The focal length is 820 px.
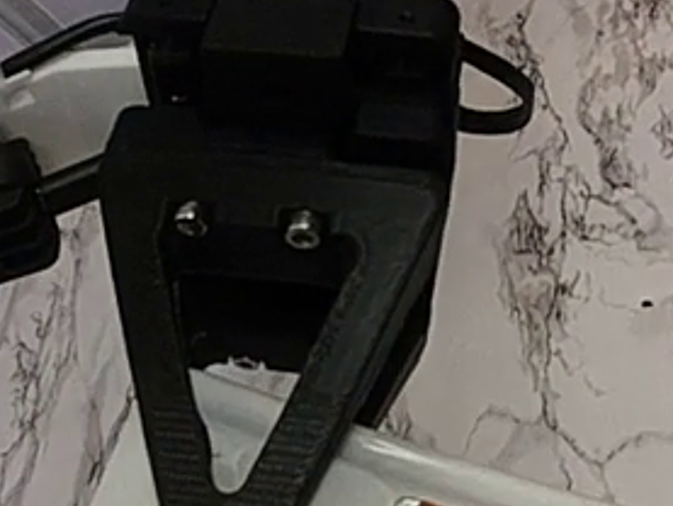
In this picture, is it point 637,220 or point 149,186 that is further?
point 637,220

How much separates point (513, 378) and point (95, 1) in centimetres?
64.0

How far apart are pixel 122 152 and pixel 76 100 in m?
0.04

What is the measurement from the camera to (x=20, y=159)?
175mm

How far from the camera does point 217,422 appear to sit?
14.8 centimetres

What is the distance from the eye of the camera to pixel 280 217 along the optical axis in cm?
14.7

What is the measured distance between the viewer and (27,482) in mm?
549

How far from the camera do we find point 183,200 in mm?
149

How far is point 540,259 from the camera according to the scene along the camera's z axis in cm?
40.7

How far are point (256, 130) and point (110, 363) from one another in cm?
43.7

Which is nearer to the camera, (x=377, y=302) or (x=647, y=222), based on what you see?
(x=377, y=302)

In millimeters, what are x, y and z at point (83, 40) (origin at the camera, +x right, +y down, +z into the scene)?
(-59, -49, 180)

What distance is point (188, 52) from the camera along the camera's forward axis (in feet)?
0.50

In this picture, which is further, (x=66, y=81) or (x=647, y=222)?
(x=647, y=222)

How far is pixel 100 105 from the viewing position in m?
0.18

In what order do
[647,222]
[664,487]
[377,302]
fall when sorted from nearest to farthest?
[377,302]
[664,487]
[647,222]

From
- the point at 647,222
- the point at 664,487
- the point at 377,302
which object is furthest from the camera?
the point at 647,222

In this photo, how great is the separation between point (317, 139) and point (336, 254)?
0.070 feet

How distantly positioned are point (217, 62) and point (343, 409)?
6.5 centimetres

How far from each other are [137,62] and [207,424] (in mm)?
81

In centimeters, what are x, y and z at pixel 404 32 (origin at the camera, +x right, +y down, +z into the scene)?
(1.2, -3.9, 14.3)

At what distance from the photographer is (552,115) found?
44.8cm

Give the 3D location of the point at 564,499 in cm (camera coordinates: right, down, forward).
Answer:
(4.1, 4.5, 14.0)
